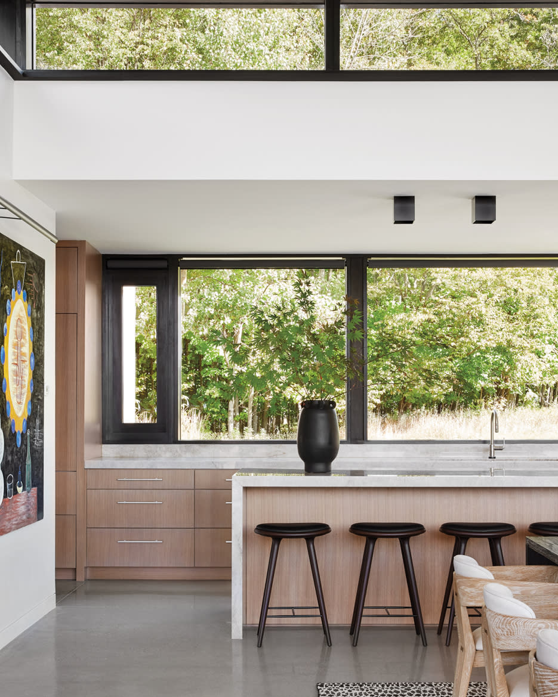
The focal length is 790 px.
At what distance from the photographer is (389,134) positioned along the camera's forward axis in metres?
4.51

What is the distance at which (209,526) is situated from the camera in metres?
6.01

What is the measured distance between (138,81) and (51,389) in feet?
6.64

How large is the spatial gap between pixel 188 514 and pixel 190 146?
9.38ft

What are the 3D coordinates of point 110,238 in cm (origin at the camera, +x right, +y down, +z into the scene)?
(-129, -85, 608)

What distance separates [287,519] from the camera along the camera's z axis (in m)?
4.71

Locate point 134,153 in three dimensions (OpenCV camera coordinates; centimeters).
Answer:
(-82, -110, 449)

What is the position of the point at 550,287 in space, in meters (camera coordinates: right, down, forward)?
(2.31, -0.52, 6.71)

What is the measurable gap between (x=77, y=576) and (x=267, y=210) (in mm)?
3124

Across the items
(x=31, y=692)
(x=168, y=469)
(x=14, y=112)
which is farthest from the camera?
(x=168, y=469)

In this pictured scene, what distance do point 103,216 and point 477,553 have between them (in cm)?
326

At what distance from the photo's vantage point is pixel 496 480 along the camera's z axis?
14.5ft

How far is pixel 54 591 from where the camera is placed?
5.20 metres

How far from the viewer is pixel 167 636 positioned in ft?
14.7

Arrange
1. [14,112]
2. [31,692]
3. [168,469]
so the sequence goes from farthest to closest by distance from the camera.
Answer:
1. [168,469]
2. [14,112]
3. [31,692]

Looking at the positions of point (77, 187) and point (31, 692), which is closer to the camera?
point (31, 692)

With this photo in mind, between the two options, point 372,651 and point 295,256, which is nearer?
point 372,651

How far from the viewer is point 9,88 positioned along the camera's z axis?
176 inches

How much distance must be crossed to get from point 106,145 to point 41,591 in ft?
9.05

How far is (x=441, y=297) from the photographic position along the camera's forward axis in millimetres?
6720

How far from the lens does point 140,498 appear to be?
19.7ft

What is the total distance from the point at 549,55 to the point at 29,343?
3.49 m

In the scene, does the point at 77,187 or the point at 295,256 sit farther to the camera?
the point at 295,256
